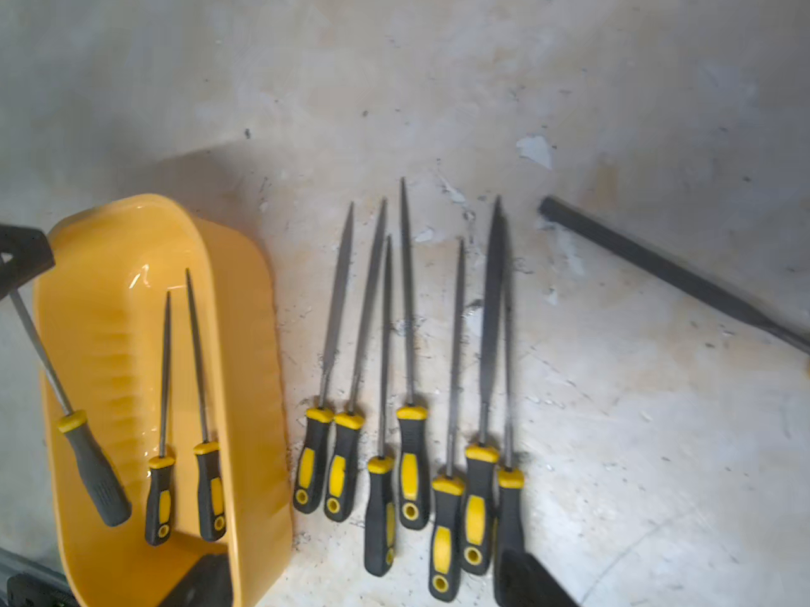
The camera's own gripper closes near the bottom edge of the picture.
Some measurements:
### The thin dark blade near (694, 285): does the gripper go up or down in its camera picture to point straight at it? Answer in a sentence.
I'd say up.

### How far do I need to slide sideways to line up with the thin dark blade near (694, 285) (centimetres)? Tell me briefly.
Probably 13.7 centimeters to the right.

### Teleop check — nudging the hand 20 centimeters forward, would it still be short of the thin dark blade near (694, 285)?
No.

